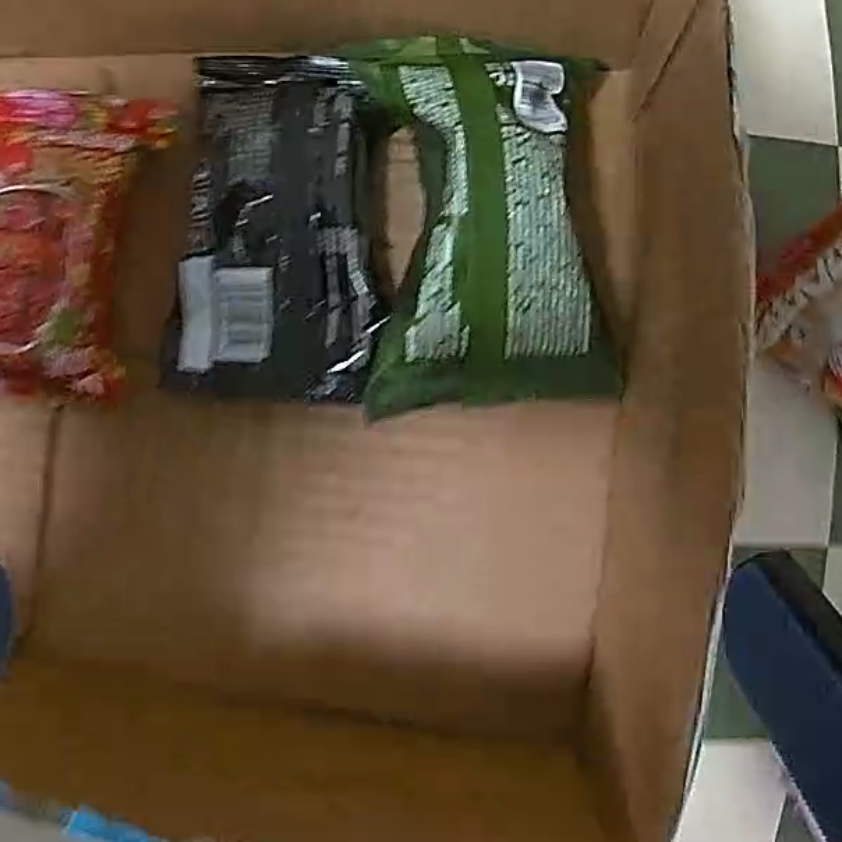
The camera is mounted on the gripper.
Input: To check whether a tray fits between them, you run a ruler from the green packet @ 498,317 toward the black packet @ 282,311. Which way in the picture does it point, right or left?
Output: left
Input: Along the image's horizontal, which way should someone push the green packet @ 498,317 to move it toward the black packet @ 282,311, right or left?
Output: left
